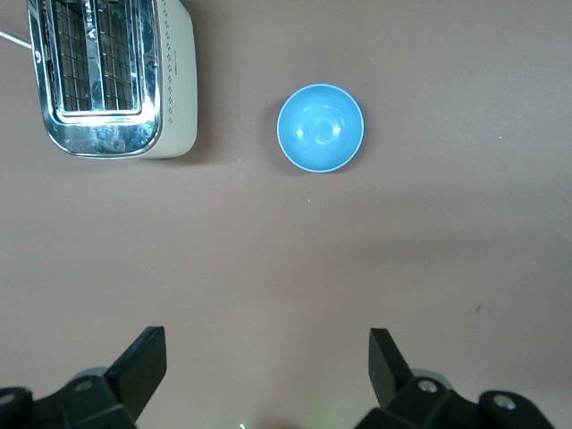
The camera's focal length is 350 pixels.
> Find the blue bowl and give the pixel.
(320, 129)
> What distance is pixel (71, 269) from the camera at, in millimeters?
646 mm or so.
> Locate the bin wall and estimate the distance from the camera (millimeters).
No bin wall in view, so I can't say.
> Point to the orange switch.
I'd need a view that shows the orange switch, and this one doesn't.
